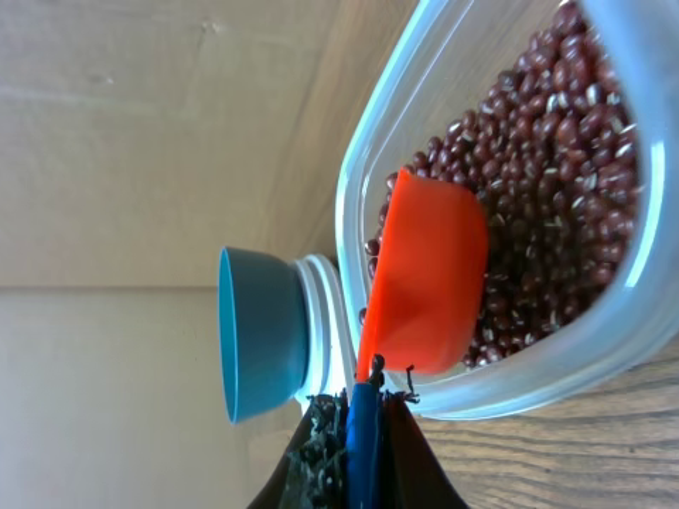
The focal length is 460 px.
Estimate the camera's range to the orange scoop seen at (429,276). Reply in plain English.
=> The estimated depth of the orange scoop seen at (429,276) from the camera is 12.2 centimetres.
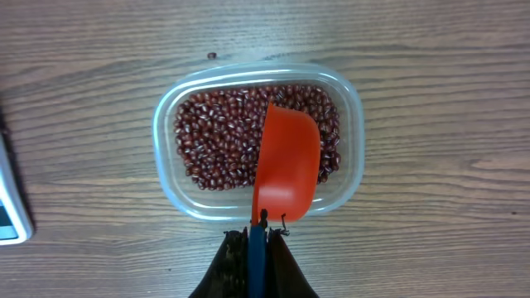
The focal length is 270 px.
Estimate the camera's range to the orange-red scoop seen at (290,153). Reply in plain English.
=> The estimated depth of the orange-red scoop seen at (290,153) from the camera is 12.4 centimetres.
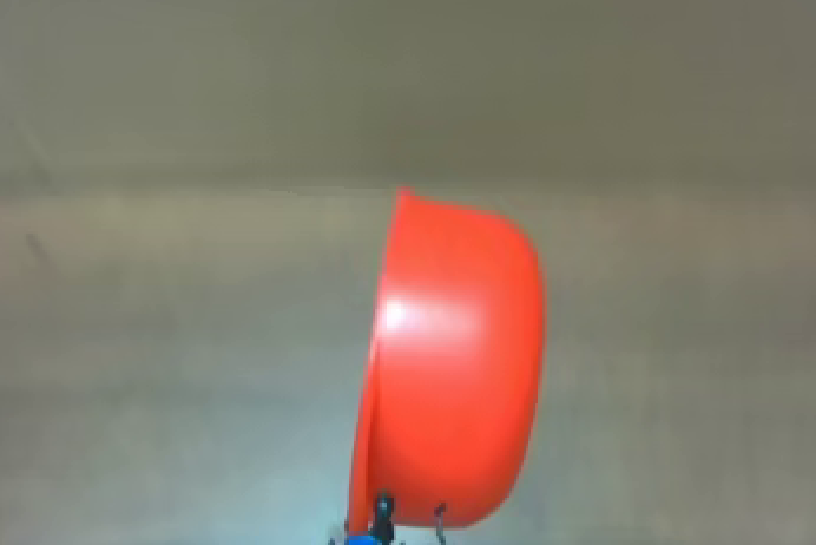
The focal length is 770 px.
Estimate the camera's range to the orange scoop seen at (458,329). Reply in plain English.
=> The estimated depth of the orange scoop seen at (458,329) from the camera is 12.4 centimetres.
